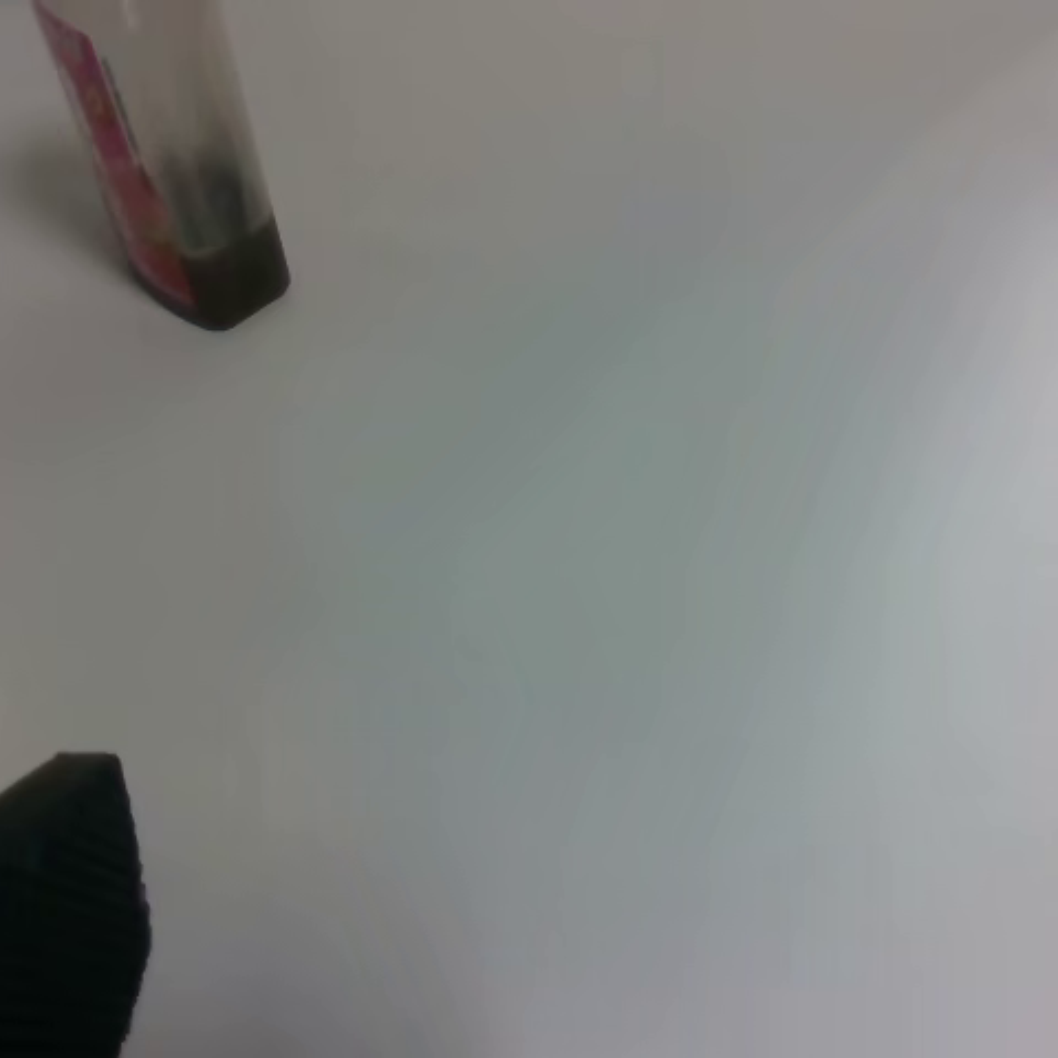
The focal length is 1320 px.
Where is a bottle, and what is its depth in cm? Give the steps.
Location: (170, 155)
Edges: (96, 173), (250, 134)
Apparent span = √((250 − 96)² + (173 − 134)²) = 159 px
True span ≈ 5.3 cm
Depth = focal length × true span ÷ apparent span = 1320 × 5.3 ÷ 159 = 44.0 cm
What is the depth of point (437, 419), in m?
0.44
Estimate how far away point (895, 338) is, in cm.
46.8
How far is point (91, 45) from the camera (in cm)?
39.3
